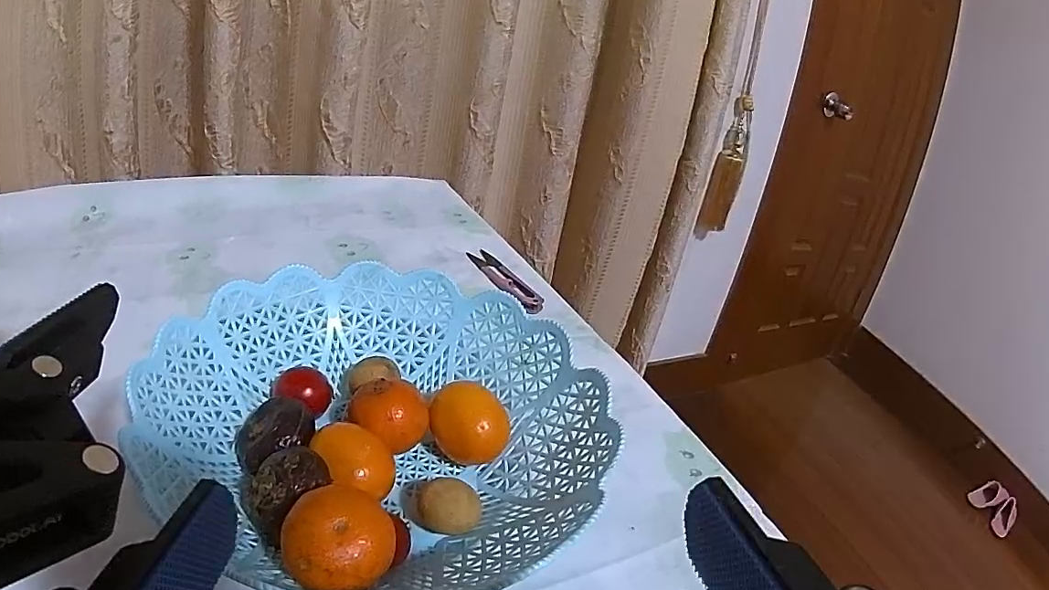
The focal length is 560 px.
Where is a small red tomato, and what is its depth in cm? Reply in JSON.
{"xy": [301, 383], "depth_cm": 27.2}
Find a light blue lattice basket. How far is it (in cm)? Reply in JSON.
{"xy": [215, 366], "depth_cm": 26.5}
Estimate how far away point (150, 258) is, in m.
0.404
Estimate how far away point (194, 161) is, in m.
0.752
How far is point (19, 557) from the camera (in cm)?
6.9
